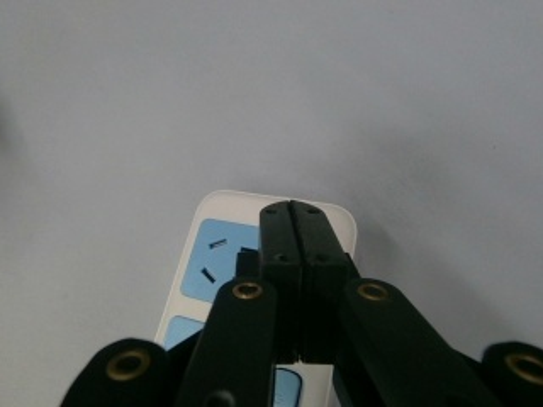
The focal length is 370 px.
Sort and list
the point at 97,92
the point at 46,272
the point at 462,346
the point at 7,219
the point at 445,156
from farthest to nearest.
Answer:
the point at 97,92 → the point at 7,219 → the point at 46,272 → the point at 445,156 → the point at 462,346

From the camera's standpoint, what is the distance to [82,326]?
0.607 ft

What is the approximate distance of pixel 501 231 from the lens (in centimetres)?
15.9

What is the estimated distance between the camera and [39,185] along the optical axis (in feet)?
0.757

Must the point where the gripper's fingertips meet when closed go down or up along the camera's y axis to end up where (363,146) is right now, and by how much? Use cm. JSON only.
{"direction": "up", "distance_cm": 3.5}

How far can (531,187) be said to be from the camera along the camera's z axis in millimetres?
163

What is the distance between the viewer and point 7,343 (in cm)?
19.2

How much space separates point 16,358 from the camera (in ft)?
0.613

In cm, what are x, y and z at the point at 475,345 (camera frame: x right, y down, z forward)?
(7.9, 5.5, 14.6)

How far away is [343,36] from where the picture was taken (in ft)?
0.719

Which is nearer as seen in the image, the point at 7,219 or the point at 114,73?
the point at 7,219

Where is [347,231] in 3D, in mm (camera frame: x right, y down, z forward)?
(29, 11, 145)

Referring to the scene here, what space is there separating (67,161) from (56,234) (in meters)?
0.051

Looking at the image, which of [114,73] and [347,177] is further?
[114,73]

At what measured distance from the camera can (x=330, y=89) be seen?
0.680ft

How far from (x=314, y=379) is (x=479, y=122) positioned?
0.140 metres

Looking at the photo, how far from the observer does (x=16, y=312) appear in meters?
0.198

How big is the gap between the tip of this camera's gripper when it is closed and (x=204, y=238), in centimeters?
5.4

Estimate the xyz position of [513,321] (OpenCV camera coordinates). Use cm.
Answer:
(9.3, 4.5, 14.6)

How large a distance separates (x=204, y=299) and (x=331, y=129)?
11.0 centimetres

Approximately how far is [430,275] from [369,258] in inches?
1.00

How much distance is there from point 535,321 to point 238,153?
15.1cm

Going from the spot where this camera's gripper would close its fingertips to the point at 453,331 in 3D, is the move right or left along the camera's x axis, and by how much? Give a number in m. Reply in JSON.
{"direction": "right", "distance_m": 0.069}

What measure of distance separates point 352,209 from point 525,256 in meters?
0.071

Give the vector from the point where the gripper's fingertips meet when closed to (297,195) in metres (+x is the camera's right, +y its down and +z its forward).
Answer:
(0.011, -0.010, 0.074)

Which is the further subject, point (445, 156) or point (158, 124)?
point (158, 124)

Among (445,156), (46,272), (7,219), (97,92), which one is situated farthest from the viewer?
(97,92)
